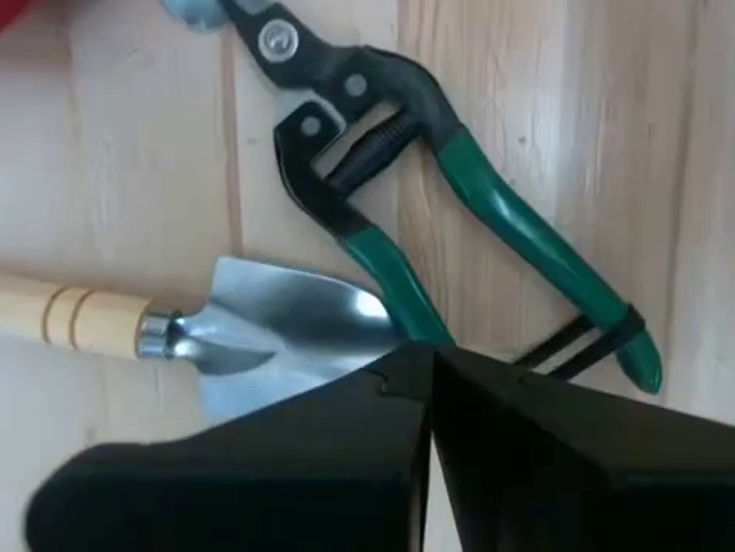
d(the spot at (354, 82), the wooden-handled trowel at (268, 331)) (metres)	0.072
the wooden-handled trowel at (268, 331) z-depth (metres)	0.143
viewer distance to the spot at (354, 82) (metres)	0.130
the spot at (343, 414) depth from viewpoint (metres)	0.060
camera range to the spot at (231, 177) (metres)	0.139
